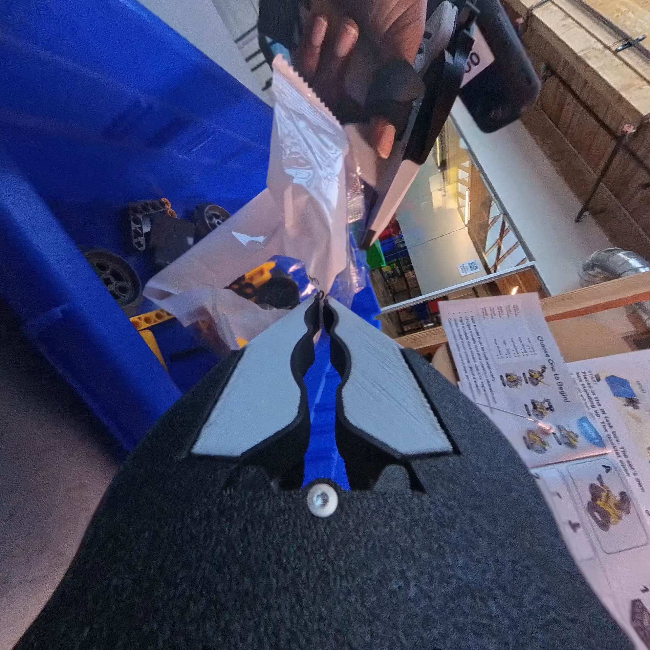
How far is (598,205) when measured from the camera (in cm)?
350.4

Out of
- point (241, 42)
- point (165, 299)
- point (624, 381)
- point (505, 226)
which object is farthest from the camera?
point (505, 226)

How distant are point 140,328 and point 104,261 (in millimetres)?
38

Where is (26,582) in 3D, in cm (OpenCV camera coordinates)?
(-10.6, 9.1, 9.6)

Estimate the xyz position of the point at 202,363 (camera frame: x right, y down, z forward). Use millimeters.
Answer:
(-87, 27, 194)

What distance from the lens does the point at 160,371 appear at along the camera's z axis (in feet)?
0.357

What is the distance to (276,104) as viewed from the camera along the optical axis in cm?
11.1

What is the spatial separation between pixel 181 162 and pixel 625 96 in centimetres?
438.9

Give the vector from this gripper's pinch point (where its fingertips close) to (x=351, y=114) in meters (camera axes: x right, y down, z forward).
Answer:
(0.017, -0.125, 0.028)

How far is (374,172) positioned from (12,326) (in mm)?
211

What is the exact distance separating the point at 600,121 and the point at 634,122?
891mm

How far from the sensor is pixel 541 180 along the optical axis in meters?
3.953

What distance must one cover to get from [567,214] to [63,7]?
5.092 m

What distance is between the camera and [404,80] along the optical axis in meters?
0.162

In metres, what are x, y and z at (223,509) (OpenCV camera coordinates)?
(-0.019, 0.034, 0.050)

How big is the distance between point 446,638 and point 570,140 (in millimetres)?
5820

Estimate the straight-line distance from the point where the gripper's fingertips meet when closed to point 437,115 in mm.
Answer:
136

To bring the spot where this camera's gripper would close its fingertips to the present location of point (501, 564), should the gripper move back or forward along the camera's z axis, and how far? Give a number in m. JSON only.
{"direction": "back", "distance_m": 0.109}

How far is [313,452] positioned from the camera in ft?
0.586

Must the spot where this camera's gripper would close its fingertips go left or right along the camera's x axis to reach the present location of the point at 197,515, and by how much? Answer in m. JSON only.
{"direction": "left", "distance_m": 0.023}

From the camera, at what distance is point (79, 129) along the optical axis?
10.5cm

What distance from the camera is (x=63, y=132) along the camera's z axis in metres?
0.102

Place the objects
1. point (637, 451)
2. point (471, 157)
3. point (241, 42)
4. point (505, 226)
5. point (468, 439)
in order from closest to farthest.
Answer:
point (468, 439), point (637, 451), point (241, 42), point (505, 226), point (471, 157)

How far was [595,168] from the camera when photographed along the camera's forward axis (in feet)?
11.820

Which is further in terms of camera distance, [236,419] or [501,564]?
[236,419]

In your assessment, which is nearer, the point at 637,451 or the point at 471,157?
the point at 637,451

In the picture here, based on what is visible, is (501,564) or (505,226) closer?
(501,564)
